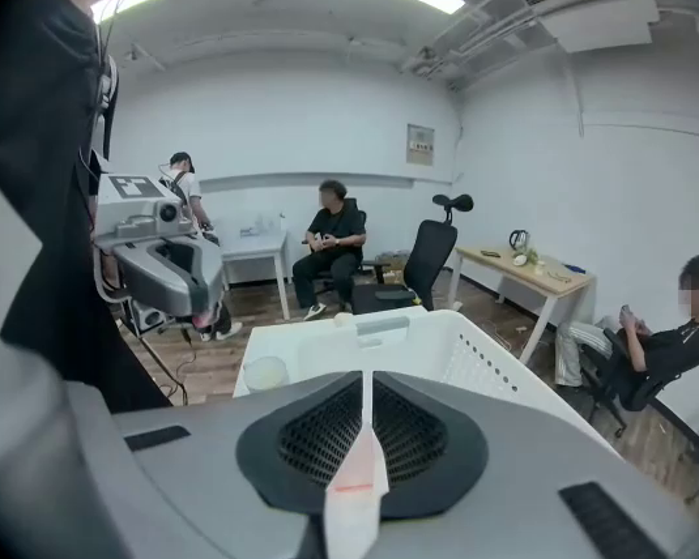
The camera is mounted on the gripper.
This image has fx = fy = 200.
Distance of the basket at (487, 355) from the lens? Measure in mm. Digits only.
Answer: 217
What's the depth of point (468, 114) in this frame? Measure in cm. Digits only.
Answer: 206.8
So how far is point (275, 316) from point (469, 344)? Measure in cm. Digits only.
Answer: 204.3
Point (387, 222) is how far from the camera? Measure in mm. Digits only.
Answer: 2769
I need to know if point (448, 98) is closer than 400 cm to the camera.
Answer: Yes
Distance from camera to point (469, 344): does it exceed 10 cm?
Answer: Yes
